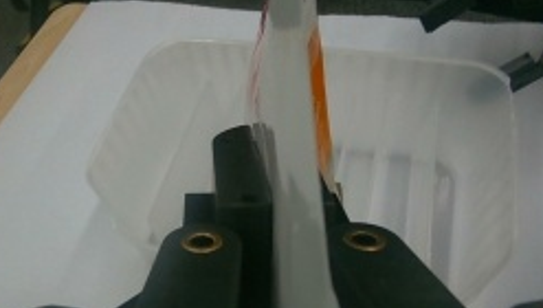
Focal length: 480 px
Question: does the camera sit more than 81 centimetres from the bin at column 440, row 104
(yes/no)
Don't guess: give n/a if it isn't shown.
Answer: No

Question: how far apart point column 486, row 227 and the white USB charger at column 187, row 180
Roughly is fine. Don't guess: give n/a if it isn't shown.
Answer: n/a

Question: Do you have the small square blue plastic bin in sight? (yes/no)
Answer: No

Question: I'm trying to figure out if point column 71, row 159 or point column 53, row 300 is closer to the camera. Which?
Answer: Point column 53, row 300

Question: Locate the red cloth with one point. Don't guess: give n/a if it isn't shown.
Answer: n/a

